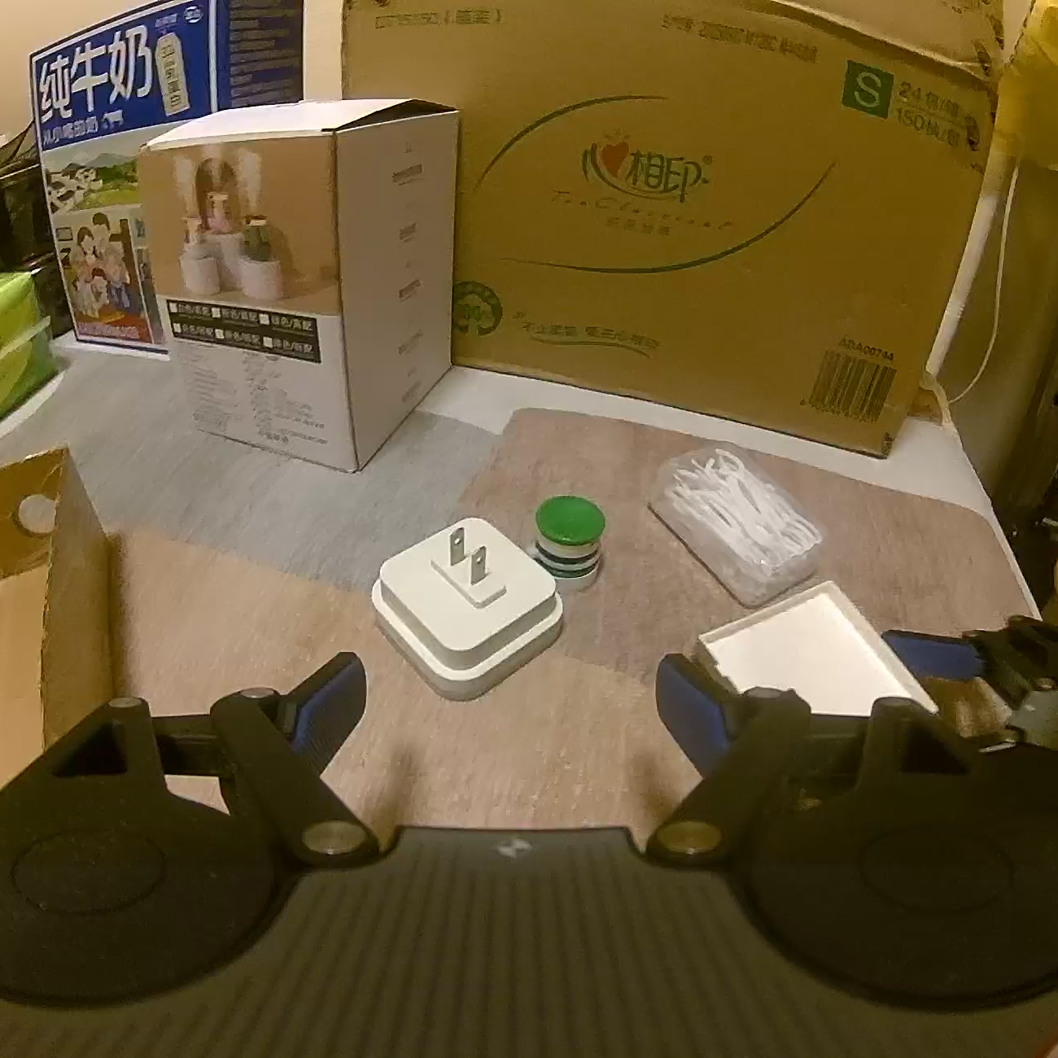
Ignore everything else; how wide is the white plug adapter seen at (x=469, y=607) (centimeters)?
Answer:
6 centimeters.
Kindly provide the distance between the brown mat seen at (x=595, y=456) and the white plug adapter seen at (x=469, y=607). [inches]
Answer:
6 inches.
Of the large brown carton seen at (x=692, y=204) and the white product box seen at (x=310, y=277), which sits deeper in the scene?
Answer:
The large brown carton.
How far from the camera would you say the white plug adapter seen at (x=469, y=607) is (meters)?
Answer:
0.22 meters.
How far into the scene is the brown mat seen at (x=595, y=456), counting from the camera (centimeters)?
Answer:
34 centimeters.
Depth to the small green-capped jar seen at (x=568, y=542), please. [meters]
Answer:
0.25 meters.
